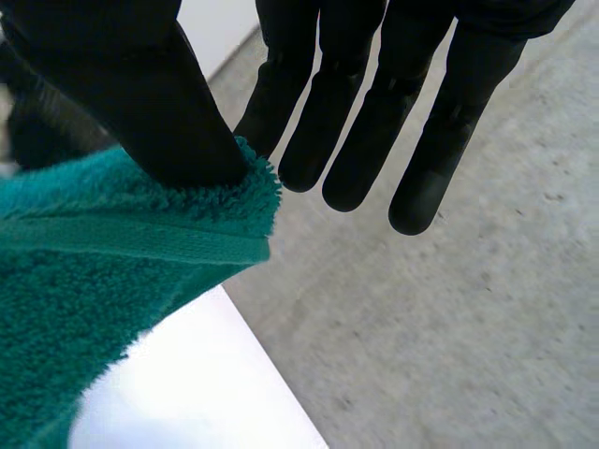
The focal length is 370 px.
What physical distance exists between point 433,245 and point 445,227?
0.036m

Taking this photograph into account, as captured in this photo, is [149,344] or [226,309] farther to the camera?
[226,309]

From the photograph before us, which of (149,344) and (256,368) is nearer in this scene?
(149,344)

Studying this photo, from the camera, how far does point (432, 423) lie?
59.4 cm

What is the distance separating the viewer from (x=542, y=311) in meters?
0.560

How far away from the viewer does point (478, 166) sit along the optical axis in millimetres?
632

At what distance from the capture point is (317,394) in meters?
0.681

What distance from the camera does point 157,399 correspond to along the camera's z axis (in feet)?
1.435

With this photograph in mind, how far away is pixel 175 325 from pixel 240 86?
0.598 metres

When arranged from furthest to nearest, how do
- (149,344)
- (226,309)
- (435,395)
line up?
(226,309) > (435,395) > (149,344)

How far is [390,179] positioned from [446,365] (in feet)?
1.107

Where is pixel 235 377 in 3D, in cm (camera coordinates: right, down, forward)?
(-9.8, 25.1, 59.0)

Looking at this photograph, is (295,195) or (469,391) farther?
(295,195)

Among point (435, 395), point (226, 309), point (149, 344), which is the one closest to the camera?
point (149, 344)

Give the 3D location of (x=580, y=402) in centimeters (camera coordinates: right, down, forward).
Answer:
(40.8, 26.0, 52.4)

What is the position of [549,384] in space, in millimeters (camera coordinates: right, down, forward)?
(376, 243, 542)

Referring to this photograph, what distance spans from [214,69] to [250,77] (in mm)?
109

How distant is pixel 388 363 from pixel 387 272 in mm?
157

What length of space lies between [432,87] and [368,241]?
31.1 centimetres

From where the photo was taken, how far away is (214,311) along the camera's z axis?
696mm

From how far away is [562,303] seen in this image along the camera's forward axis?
1.808 feet

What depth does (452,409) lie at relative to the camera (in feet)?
1.927

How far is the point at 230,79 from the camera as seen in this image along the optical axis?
921 millimetres
